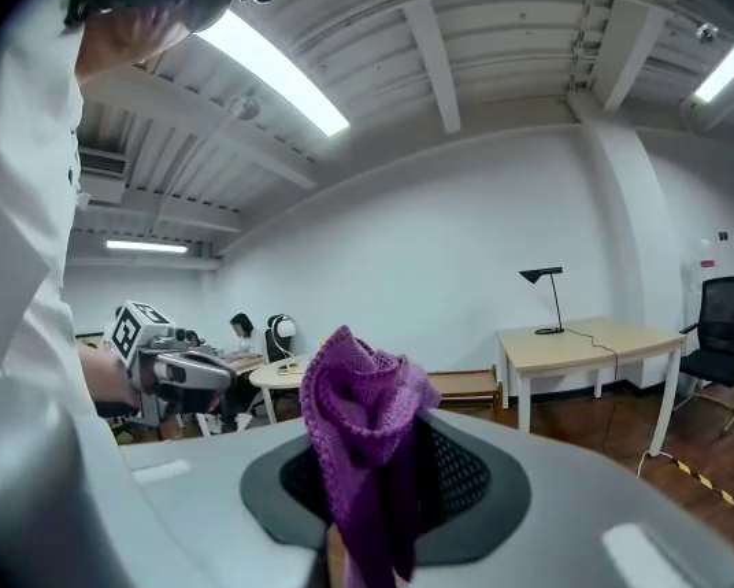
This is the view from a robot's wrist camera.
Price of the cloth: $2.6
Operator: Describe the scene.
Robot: A purple knitted cloth is in front of the camera, over a grey surface with a dark mesh-like piece. Behind it is a white-walled room with pale tables, a black desk lamp and a black chair. On the left are someone in white with a device bearing a black-and-white marker, and a dark-haired person seated farther back.
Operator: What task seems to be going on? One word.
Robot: Grasping
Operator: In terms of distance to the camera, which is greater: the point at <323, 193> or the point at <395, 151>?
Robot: the point at <323, 193>
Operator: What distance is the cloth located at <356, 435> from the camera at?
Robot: 0.08 metres
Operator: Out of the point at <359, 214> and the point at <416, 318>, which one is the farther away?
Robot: the point at <359, 214>
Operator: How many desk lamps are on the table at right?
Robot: There is one desk lamp.
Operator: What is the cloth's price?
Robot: It is $2.6.
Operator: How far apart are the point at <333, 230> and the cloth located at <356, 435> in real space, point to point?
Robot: 2.36 metres
